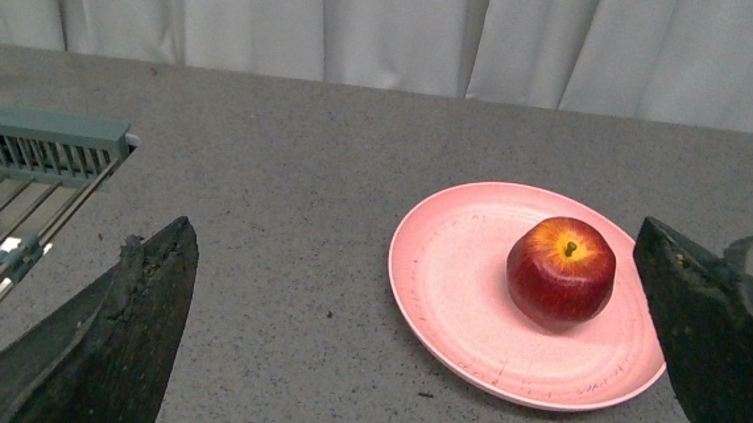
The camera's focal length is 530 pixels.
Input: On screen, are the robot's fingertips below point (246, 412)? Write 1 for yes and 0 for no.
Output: 0.
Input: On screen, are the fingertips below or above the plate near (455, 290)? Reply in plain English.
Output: In the shot, the fingertips are above the plate near (455, 290).
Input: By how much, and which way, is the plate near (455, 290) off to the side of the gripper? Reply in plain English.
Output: The off-center distance of the plate from the gripper centerline is 6.9 cm right.
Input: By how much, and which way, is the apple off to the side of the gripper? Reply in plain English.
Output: The off-center distance of the apple from the gripper centerline is 13.3 cm right.
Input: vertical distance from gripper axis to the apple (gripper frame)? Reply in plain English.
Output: Relative to where the jaws point in the wrist view, the apple is 20.3 cm down.
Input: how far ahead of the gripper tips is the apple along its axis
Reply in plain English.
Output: Projected onto the approach axis, the distance from the fingertips to the apple comes to 19.9 cm.
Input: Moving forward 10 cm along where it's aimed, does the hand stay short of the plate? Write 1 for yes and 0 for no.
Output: 1
